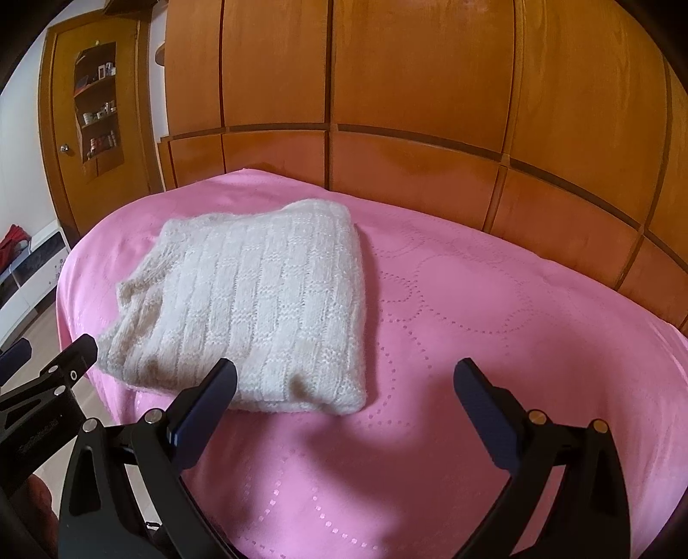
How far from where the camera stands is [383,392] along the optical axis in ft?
0.671

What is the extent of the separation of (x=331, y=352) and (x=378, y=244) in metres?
0.247

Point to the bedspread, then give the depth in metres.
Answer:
[494, 326], 0.265 metres

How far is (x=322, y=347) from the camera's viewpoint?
0.178 m

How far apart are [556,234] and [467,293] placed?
0.352 meters

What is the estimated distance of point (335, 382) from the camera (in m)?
0.166

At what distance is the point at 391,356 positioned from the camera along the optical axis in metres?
0.233

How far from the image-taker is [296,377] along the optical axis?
163 millimetres

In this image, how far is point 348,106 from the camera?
481 mm

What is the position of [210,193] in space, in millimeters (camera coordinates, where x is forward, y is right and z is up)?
(536, -307, 219)

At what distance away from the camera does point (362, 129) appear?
506mm

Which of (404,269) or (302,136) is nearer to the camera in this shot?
(404,269)

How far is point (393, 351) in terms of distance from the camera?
9.34 inches

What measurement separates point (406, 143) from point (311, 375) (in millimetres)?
506

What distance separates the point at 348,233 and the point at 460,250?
0.787ft

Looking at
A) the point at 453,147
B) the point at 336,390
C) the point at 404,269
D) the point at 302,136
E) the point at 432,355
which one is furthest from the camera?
the point at 302,136

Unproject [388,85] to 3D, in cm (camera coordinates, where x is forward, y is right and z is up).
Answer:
(41.8, 9.2, 41.0)

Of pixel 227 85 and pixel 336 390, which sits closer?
pixel 336 390
